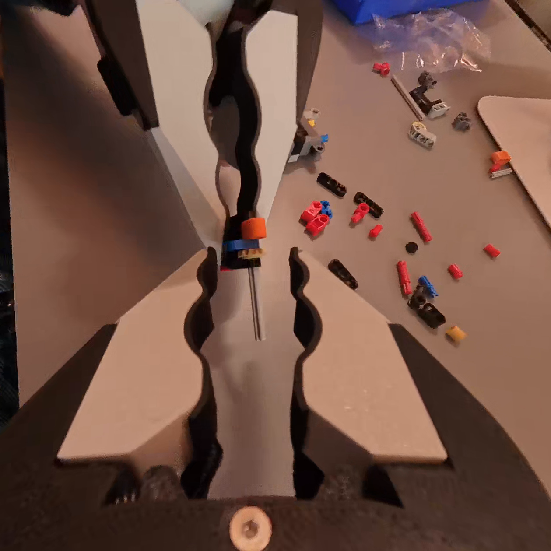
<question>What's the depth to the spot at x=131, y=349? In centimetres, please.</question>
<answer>8.2</answer>
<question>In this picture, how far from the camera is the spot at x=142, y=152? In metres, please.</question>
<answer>0.230</answer>
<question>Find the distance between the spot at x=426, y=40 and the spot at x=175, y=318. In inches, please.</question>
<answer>16.5</answer>
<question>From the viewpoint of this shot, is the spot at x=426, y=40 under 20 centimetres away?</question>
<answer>No.</answer>
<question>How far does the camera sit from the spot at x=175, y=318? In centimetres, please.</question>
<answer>9.2</answer>
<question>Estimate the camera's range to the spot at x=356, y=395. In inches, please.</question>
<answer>2.9</answer>
